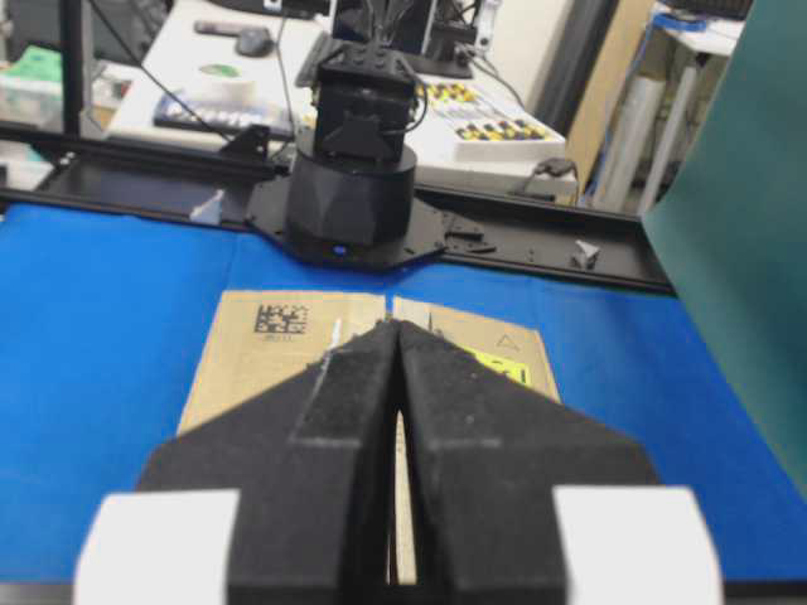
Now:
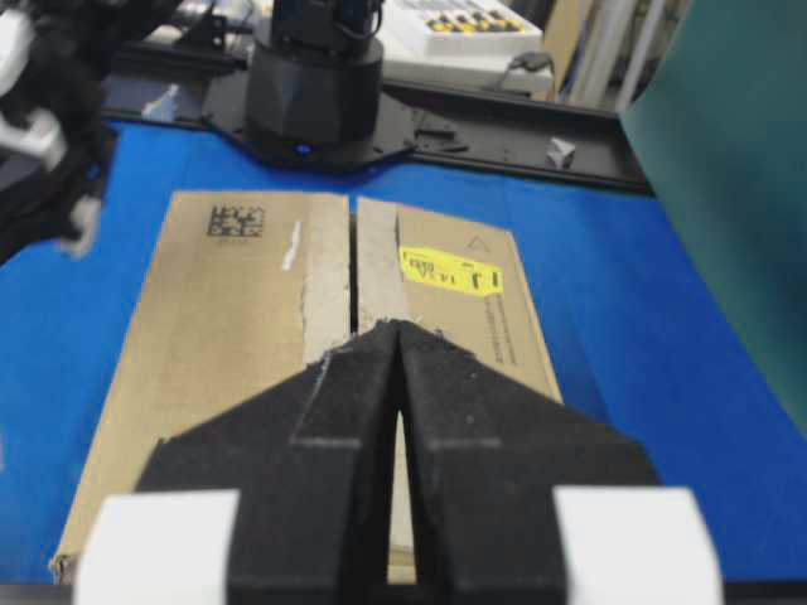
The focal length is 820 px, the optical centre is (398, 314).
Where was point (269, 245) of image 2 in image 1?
[311, 341]
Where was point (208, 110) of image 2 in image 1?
[251, 213]
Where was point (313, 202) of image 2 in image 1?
[352, 301]
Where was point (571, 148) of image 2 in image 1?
[595, 249]
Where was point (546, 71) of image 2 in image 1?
[570, 175]
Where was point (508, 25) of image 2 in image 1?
[533, 133]
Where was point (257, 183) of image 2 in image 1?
[298, 282]
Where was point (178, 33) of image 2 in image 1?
[224, 141]
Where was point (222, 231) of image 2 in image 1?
[268, 328]
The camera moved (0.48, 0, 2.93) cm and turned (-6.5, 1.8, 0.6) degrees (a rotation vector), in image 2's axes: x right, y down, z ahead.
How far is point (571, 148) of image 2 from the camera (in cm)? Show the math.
In image 1: (595, 249)
Lens distortion: small
Without the rotation = (595, 249) rotated by (6.5, -1.8, -0.6) degrees = (570, 153)
Parallax in y = 153 - 148 = 5 px, too small to triangulate
Depth by eye ≈ 85.9 cm
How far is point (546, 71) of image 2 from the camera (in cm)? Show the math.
In image 1: (570, 175)
Lens distortion: small
Without the rotation = (570, 175) rotated by (6.5, -1.8, -0.6) degrees = (545, 76)
Parallax in y = 76 - 71 = 5 px, too small to triangulate
Depth by eye ≈ 115.6 cm
